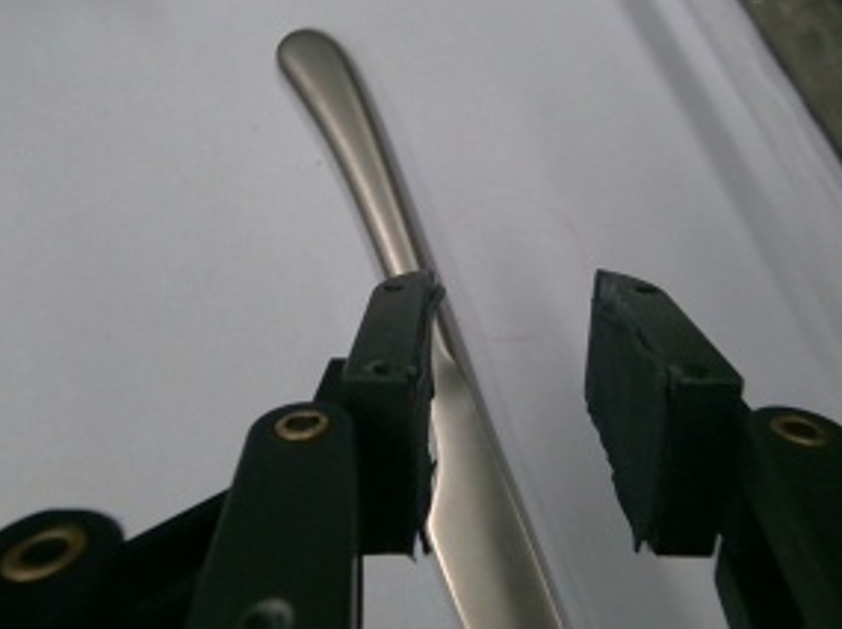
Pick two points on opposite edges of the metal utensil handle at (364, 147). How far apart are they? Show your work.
Physical size ~ 1.3 cm
Edge pixels: (339, 161), (381, 139)
Apparent size = sqrt((381 - 339)**2 + (161 - 139)**2) = 47 px
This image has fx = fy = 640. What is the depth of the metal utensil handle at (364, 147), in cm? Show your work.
Depth = focal length * physical size / apparent size = 640 * 1.3 / 47 = 17.7 cm
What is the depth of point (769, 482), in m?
0.061
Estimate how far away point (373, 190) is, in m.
0.172
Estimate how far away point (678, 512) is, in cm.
7.2
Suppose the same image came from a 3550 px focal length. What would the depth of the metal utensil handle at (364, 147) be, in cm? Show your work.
Depth = focal length * physical size / apparent size = 3550 * 1.3 / 47 = 98.2 cm
